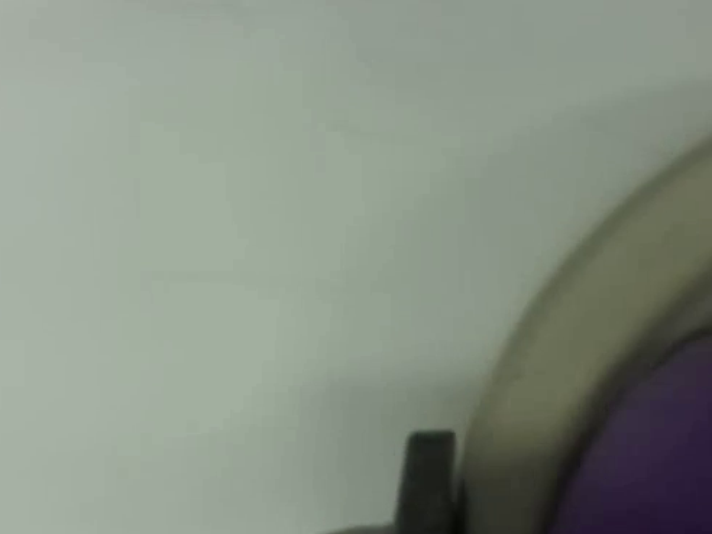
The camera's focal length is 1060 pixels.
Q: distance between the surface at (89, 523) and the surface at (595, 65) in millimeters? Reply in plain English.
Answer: Just about 119 mm.
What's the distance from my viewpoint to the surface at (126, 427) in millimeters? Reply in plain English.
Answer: Roughly 193 mm.
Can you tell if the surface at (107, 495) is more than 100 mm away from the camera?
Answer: yes
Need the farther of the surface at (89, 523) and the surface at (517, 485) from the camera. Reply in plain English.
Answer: The surface at (89, 523).
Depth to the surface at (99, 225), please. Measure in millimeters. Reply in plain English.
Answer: I'd estimate 197 mm.
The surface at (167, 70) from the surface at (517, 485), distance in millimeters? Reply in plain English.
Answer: It's about 96 mm.
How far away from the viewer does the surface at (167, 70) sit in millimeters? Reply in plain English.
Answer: The depth is 194 mm.
